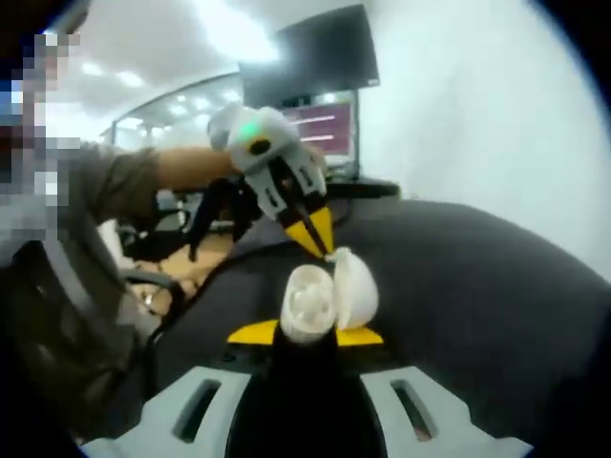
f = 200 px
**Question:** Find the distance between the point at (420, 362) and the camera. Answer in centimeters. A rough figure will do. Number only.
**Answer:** 8

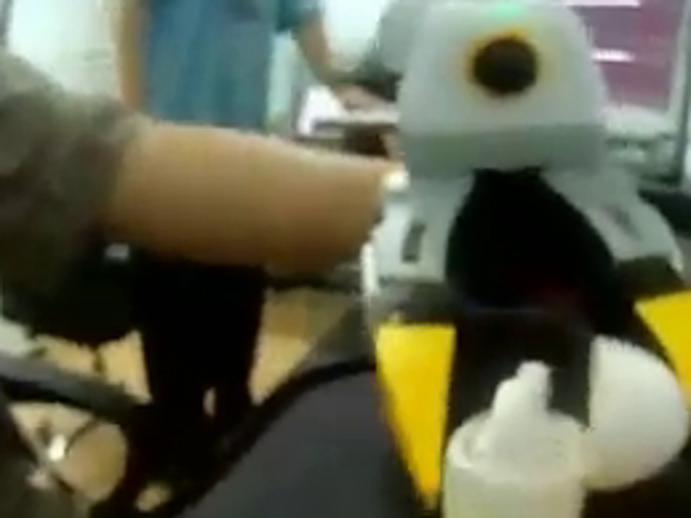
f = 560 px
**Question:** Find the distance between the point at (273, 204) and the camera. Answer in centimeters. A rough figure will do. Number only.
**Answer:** 34

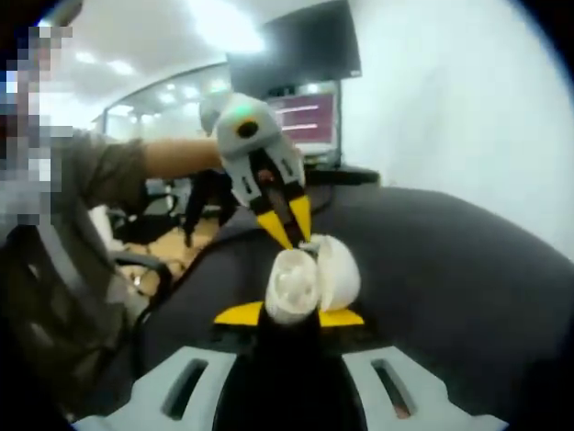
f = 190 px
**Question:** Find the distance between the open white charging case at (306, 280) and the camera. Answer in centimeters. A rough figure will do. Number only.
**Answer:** 10

